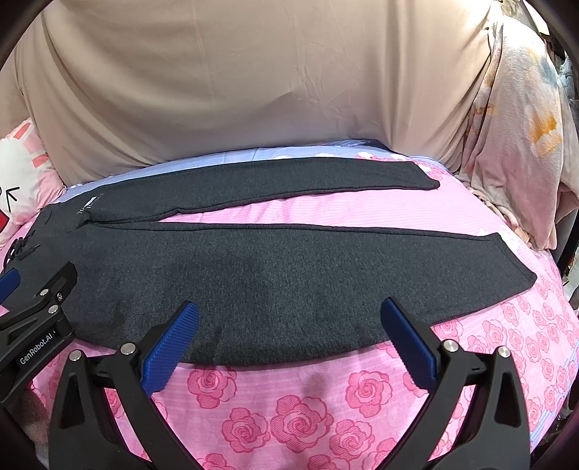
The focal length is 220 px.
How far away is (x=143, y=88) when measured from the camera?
0.311m

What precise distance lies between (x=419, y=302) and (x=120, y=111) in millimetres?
630

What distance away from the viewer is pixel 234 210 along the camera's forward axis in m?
0.303

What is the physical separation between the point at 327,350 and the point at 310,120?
47.1cm

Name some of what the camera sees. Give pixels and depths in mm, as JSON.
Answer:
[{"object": "pants", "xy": [290, 268], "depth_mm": 207}, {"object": "bed sheet", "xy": [290, 398], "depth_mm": 118}]

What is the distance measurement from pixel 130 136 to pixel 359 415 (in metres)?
0.639

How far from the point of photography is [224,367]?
13.4 cm

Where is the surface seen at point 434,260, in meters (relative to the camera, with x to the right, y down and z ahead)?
(0.165, 0.030, 0.212)

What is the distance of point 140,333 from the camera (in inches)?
5.62

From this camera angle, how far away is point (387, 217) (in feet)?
0.945

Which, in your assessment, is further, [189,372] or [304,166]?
[304,166]

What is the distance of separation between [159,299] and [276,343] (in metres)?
0.113

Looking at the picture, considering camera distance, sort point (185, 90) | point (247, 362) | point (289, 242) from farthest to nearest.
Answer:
point (185, 90), point (289, 242), point (247, 362)

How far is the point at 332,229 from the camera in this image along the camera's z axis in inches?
10.02

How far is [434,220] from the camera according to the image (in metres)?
0.284

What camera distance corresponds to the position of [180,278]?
0.194 metres

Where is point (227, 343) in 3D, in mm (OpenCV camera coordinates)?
(-45, 81, 146)

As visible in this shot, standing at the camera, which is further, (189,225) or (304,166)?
(304,166)
